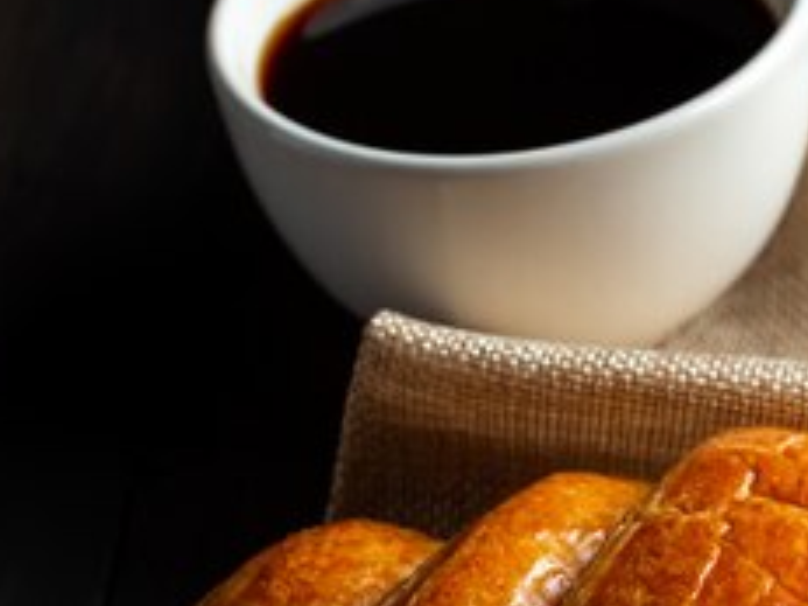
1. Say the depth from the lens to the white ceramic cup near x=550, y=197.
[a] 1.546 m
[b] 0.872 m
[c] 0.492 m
[c]
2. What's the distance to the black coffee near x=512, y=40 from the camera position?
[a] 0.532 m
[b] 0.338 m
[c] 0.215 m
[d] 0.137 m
[a]
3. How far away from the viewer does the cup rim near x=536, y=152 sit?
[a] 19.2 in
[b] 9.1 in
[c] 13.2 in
[a]
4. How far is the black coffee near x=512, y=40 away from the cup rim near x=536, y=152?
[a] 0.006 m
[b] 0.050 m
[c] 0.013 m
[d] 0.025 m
[b]
